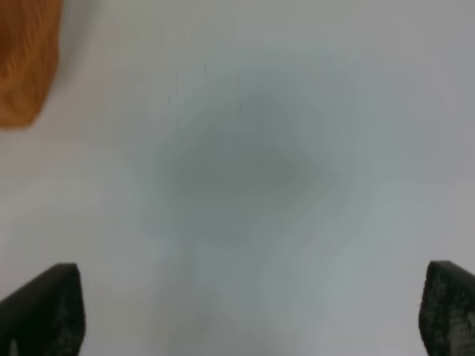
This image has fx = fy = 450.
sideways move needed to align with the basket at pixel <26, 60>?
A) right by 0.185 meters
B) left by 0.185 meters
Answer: B) left by 0.185 meters
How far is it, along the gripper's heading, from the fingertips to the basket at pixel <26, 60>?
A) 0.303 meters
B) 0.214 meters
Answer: A) 0.303 meters
